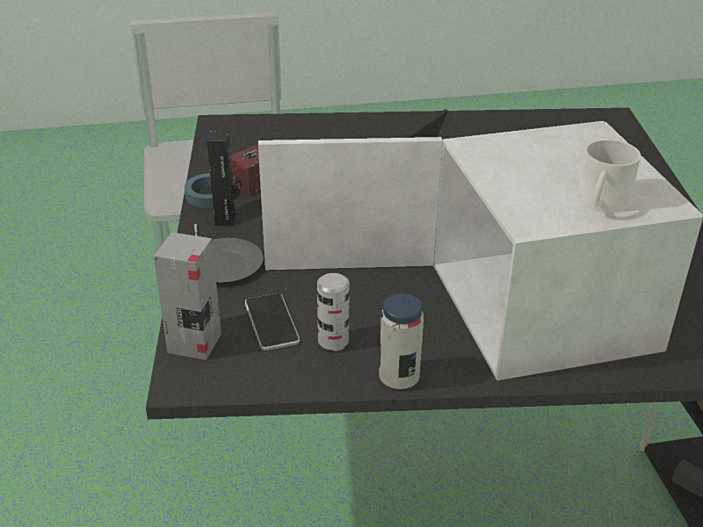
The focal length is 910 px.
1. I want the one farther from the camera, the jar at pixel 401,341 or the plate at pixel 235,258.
plate
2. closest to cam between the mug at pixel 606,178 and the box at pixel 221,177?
mug
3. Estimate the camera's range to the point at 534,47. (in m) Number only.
4.08
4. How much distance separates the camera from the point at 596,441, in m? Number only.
2.43
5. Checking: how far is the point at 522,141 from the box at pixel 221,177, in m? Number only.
0.60
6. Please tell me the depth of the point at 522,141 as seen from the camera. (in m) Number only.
1.60
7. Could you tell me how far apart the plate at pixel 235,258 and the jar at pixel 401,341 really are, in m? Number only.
0.49
